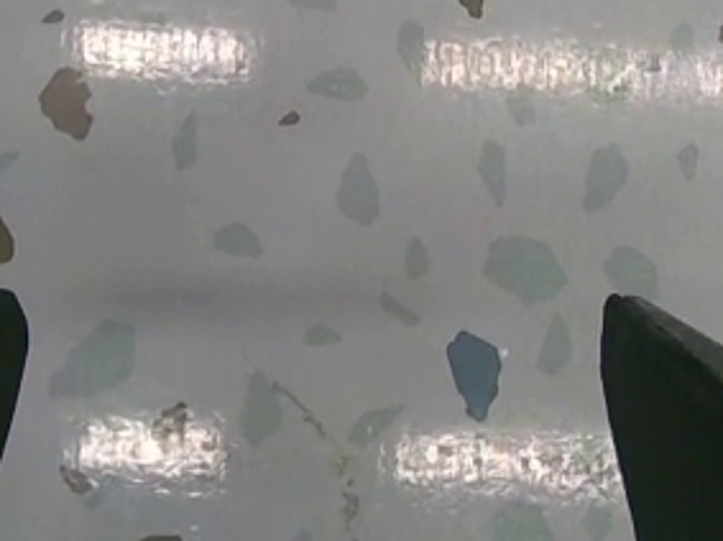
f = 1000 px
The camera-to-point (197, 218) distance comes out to 24cm.
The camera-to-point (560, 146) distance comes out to 24cm.
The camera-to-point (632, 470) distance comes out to 14cm.
